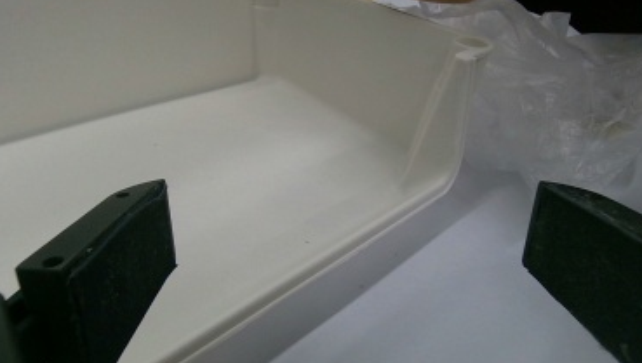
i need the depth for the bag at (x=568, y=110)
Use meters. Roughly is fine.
0.24m
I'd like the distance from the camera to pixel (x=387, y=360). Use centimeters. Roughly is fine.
14cm
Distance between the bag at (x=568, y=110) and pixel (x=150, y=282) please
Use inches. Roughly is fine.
10in
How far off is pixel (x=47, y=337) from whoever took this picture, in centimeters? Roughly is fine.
6cm
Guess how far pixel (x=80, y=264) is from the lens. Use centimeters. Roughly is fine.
6cm
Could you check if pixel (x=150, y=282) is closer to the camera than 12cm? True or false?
True
